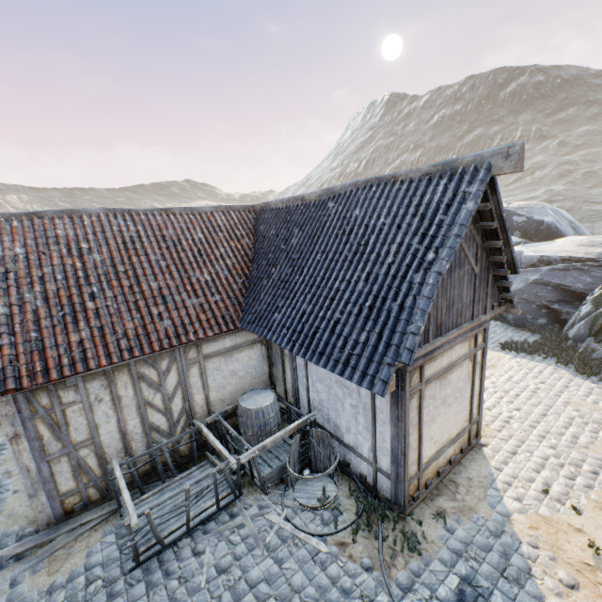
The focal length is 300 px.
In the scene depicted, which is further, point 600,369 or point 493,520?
point 600,369

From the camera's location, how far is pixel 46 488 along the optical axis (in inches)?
219

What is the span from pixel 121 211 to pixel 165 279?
97.8 inches

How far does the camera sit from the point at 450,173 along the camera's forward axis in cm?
500

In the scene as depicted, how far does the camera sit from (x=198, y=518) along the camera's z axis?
5.60 m

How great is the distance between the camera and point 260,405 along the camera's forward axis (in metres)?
7.08

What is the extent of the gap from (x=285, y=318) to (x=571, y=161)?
70.0 m

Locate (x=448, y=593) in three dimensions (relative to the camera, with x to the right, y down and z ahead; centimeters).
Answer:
(211, 418, 431)

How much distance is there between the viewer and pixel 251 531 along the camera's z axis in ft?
17.6

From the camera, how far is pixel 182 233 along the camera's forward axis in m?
8.47

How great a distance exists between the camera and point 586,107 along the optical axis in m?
67.0

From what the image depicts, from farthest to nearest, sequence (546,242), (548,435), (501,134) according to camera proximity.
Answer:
(501,134) > (546,242) > (548,435)

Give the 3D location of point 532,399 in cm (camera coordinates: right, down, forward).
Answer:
(655, 278, 850)

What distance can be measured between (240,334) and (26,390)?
4.04 metres

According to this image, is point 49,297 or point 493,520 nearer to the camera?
point 493,520

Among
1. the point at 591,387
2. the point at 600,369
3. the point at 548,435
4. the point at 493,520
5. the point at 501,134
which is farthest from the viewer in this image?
the point at 501,134

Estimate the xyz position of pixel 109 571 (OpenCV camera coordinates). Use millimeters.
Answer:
(-3142, 4440, 4941)

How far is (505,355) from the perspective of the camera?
11.2 m

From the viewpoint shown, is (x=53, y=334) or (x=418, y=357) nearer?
(x=418, y=357)

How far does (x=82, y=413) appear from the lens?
18.9ft

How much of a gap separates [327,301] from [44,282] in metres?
5.83

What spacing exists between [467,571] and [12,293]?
9.23 meters

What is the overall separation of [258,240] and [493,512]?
821 cm
